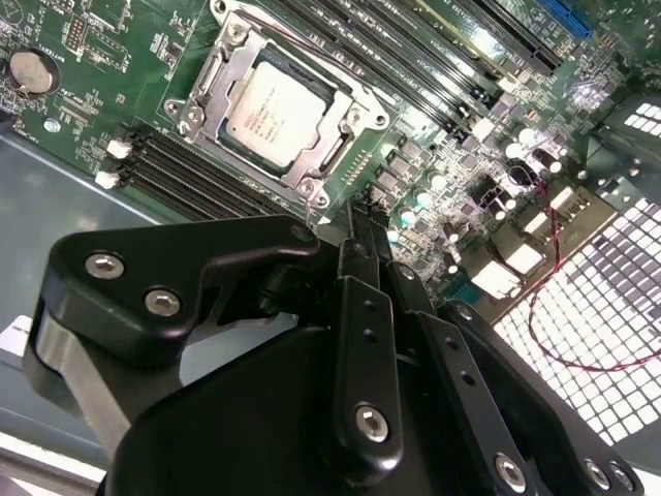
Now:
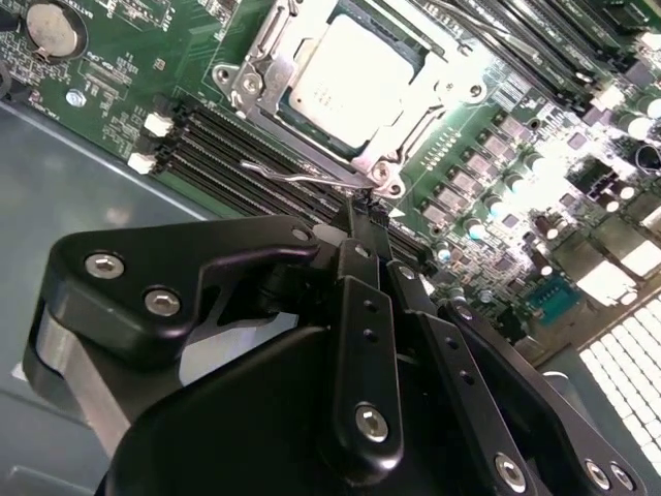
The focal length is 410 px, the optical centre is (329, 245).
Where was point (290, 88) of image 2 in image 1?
[226, 119]
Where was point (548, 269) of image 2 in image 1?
[454, 268]
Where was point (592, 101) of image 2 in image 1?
[468, 131]
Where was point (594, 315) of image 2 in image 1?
[492, 307]
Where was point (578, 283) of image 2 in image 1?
[473, 280]
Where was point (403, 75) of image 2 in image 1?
[317, 109]
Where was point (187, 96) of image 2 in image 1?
[144, 125]
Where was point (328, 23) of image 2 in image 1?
[254, 68]
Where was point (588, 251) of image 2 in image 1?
[483, 253]
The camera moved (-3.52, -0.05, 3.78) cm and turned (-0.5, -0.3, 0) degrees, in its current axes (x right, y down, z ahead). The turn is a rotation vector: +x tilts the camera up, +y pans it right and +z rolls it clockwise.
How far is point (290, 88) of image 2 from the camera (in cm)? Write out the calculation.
Same point in image 1: (226, 119)
Lens distortion: small
With the camera's turn undone = (226, 119) rotated by (0.5, 0.3, 0) degrees = (228, 115)
Disparity in x = 228 - 290 = -62 px
Pixels from centre = 228 - 329 = -101 px
Depth = (focal length × move right - pixels from centre × move ahead) / disparity = (410 × (-3.52) - (-101) × 3.78) / (-62) = (-1443.2 - (-381.78)) / (-62) = -1061.42 / (-62) = 17.1 cm
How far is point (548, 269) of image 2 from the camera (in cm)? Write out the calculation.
Same point in image 1: (454, 268)
Lens distortion: small
With the camera's turn undone = (454, 268) rotated by (0.5, 0.3, 0) degrees = (456, 264)
Disparity in x = 456 - 548 = -92 px
Pixels from centre = 456 - 329 = 127 px
Depth = (focal length × move right - pixels from centre × move ahead) / disparity = (410 × (-3.52) - 127 × 3.78) / (-92) = (-1443.2 - 480.06) / (-92) = -1923.26 / (-92) = 20.9 cm
